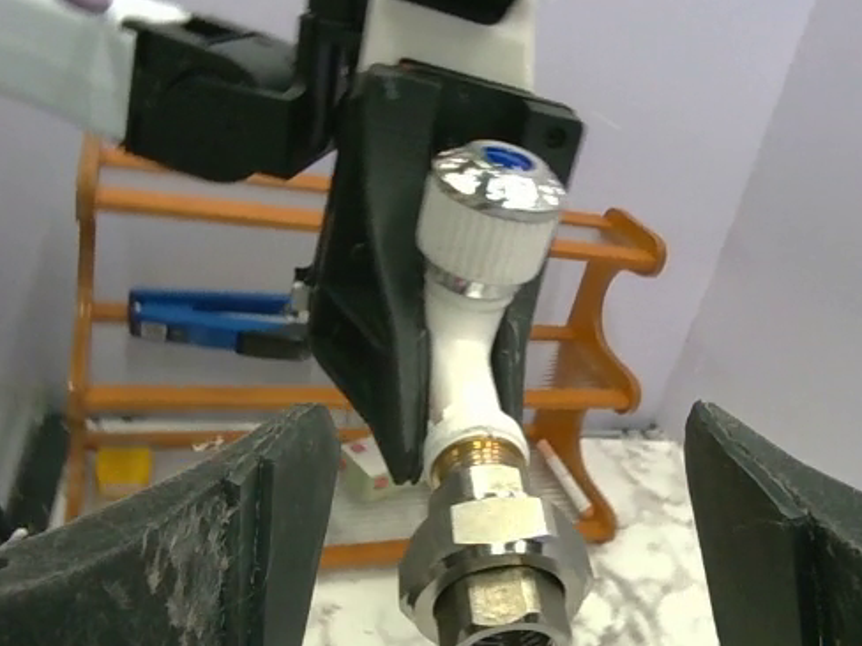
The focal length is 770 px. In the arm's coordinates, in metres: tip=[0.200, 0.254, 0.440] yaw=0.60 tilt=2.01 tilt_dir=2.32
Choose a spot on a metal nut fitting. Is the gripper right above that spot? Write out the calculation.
Metal nut fitting: at (497, 574)
Where the gripper would land: (465, 537)
Error right in the image ≈ 0.008 m
Error up in the image ≈ -0.006 m
Image right, in the arm's axes = (cos(yaw), sin(yaw)) = (cos(0.60), sin(0.60)) = (0.825, 0.565)
Image up, in the arm's axes = (-sin(yaw), cos(yaw)) = (-0.565, 0.825)
Move = error right · image right + error up · image up = 0.008 · (0.825, 0.565) + (-0.006) · (-0.565, 0.825) = (0.010, 0.000) m
Target = tip + move = (0.200, 0.254) + (0.010, 0.000) = (0.210, 0.254) m
Distance to move = √(0.010² + 0.000²) = 0.010 m
Lined up (within 0.02 m)? 0.010 < 0.02, so yes
